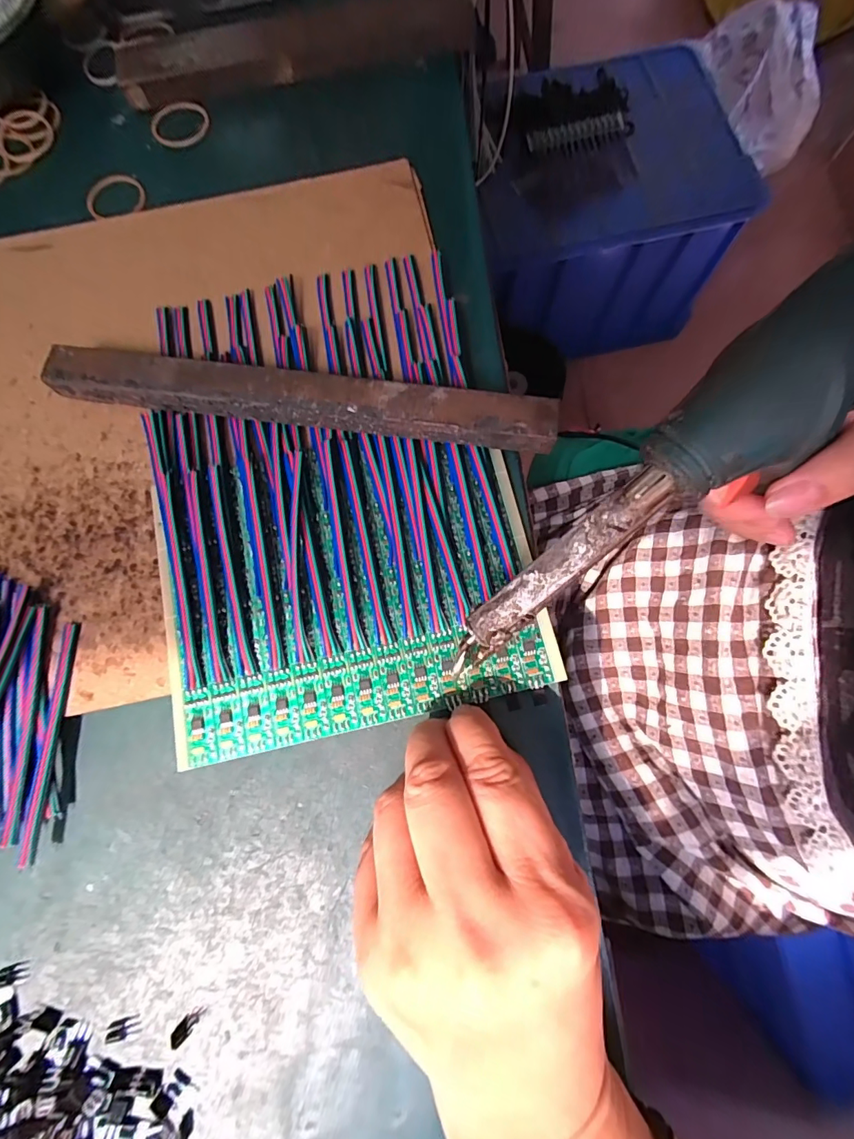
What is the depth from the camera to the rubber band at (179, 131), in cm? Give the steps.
Opposite edges: (149, 126), (210, 126)
Actual size parallel to the image plane ≈ 3.6 cm
Size in the image = 210 - 149 = 61 px
Focal length ≈ 460 px
Distance = focal length · actual size / size in the image = 460 · 3.6 / 61 = 27.1 cm
